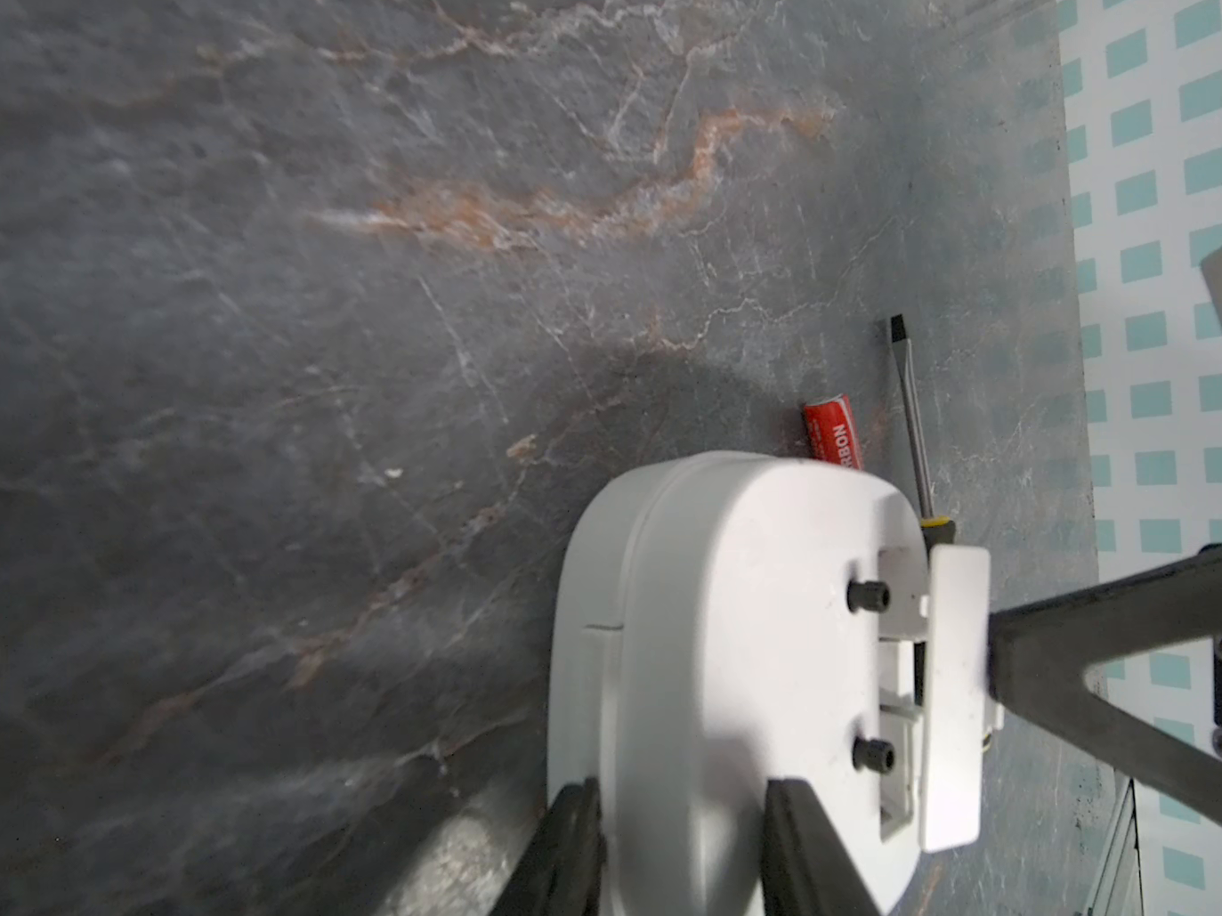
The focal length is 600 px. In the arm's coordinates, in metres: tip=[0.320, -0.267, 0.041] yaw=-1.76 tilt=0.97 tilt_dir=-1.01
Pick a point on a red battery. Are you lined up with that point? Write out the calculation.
Red battery: at (828, 416)
Going straight down, the gripper lands at: (673, 821)
Gap right in the picture ≈ 0.087 m
Gap up in the picture ≈ 0.080 m
Picture right, in the arm's axes = (cos(yaw), sin(yaw)) = (cos(-1.76), sin(-1.76)) = (-0.188, -0.982)
Picture up, in the arm's axes = (-sin(yaw), cos(yaw)) = (0.982, -0.188)
Move = gap right × picture right + gap up × picture up = 0.087 × (-0.188, -0.982) + 0.080 × (0.982, -0.188) = (0.062, -0.100) m
Goal = tip + move = (0.320, -0.267) + (0.062, -0.100) = (0.382, -0.367) m
Distance to move = √(0.062² + (-0.100)²) = 0.118 m
Lined up (within 0.02 m)? 0.118 ≥ 0.02, so no
